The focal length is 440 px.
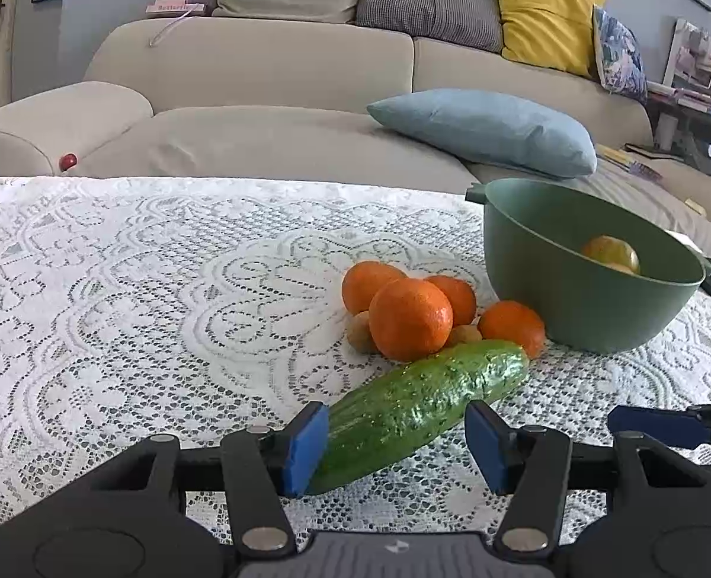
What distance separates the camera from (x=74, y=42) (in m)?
1.15

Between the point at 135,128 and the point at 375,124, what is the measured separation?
0.51 metres

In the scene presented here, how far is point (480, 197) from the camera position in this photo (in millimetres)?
321

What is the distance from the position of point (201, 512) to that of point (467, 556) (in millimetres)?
149

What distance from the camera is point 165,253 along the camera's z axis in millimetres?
360

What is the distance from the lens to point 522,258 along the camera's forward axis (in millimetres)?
281

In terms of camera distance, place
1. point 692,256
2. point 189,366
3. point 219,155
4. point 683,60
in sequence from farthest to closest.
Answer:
point 683,60 > point 219,155 > point 692,256 > point 189,366

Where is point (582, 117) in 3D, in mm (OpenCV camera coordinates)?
(774, -611, 1314)

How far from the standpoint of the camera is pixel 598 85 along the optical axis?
1.30 meters

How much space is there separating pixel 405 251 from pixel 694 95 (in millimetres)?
1529

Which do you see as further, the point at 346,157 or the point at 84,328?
the point at 346,157

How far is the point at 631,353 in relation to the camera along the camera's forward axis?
304mm

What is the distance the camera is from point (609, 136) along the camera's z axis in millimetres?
1351

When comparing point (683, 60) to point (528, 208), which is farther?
point (683, 60)

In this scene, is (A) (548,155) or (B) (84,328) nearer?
(B) (84,328)

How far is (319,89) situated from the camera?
3.847 ft

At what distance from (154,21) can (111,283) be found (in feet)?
3.94

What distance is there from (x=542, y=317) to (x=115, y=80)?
1313mm

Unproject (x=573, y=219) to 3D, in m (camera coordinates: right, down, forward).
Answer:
(0.216, -0.072, 0.401)

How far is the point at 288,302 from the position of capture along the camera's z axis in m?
0.31

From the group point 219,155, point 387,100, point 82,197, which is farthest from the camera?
point 387,100

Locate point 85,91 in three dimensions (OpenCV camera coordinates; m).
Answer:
(-0.673, -0.485, 0.861)

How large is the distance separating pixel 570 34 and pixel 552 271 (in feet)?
4.75
